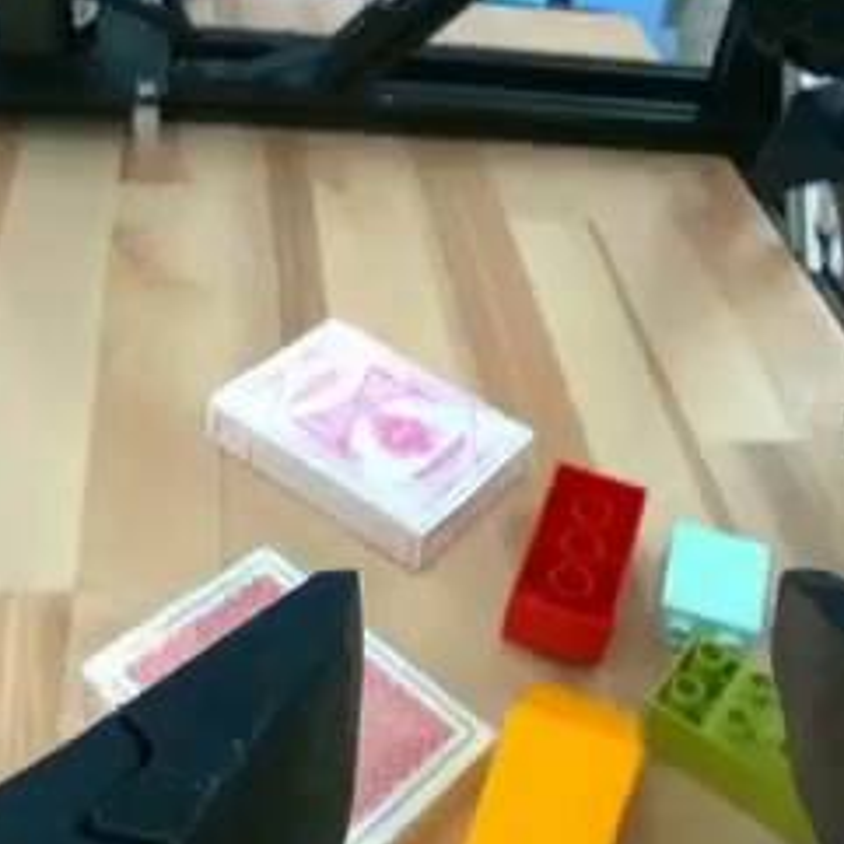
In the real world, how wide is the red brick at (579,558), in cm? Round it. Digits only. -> 3
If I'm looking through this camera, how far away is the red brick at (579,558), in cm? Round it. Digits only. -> 35
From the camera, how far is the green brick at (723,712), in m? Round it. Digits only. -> 0.32
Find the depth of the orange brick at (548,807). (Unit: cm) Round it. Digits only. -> 26
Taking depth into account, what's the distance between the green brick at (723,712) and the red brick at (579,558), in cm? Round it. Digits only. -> 6
